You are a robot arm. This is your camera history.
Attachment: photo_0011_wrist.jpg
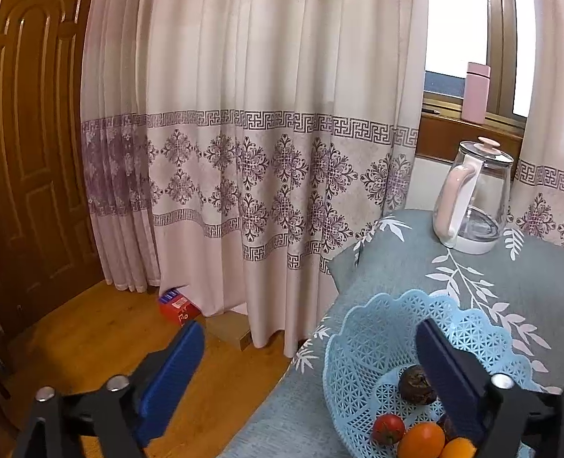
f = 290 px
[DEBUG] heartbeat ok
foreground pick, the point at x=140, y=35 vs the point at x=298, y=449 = point at x=298, y=449
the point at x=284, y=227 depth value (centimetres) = 85.7
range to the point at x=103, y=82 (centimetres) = 94.9
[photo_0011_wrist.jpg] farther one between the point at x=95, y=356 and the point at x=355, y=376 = point at x=95, y=356
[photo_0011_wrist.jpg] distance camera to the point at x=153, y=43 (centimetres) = 83.9
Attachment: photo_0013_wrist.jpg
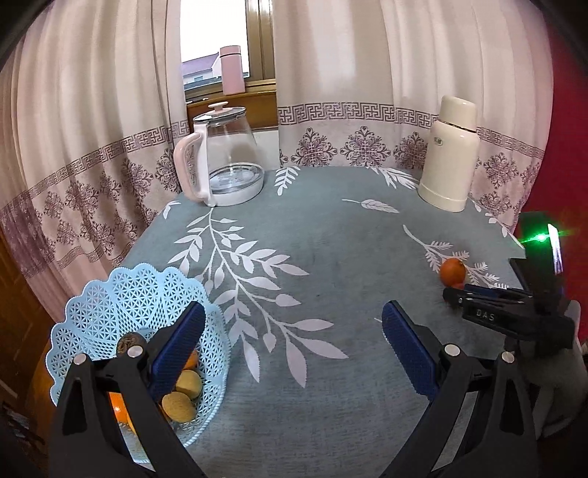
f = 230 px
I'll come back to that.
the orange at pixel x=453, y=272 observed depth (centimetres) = 23.8
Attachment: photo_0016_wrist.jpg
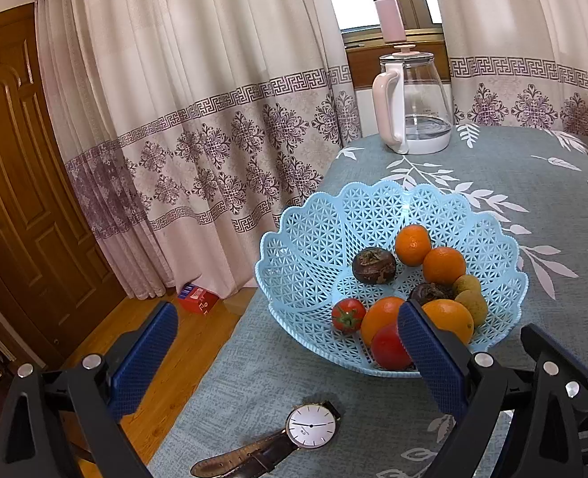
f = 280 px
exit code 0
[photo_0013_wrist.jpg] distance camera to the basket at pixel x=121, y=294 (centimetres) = 21.5
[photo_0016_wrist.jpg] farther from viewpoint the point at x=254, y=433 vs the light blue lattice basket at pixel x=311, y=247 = light blue lattice basket at pixel x=311, y=247
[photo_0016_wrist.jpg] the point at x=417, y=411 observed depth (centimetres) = 14.1
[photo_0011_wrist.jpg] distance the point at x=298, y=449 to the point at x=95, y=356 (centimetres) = 126.3
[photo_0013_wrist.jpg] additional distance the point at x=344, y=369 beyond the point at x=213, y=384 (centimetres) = 3.6
